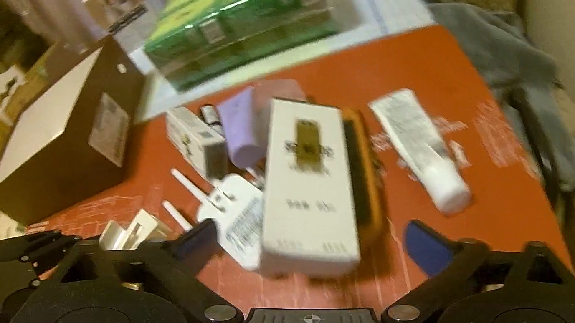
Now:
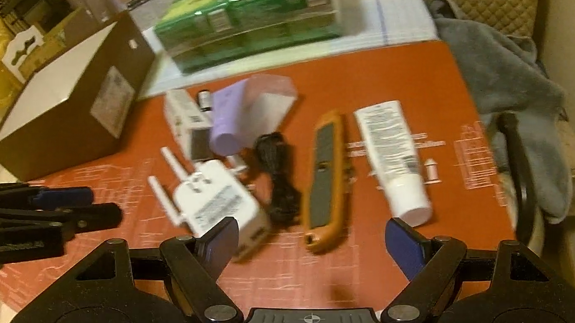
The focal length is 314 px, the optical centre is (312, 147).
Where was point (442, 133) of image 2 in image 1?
[460, 115]
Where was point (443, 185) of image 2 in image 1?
[474, 167]
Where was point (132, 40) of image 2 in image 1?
[120, 64]
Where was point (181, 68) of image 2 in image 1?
[176, 86]
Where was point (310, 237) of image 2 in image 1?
hidden
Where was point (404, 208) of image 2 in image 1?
[442, 194]
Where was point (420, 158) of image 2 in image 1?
[446, 143]
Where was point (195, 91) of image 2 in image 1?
[196, 106]
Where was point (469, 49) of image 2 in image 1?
[459, 31]
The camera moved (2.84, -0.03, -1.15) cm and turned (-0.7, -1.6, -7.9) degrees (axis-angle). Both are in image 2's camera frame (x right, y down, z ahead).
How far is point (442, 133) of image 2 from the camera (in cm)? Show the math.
In image 1: (460, 115)
Lens distortion: too large to triangulate
Depth by eye: about 28.1 cm
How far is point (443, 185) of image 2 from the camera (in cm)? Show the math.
In image 1: (474, 167)
Lens distortion: too large to triangulate
Depth by eye: about 24.9 cm
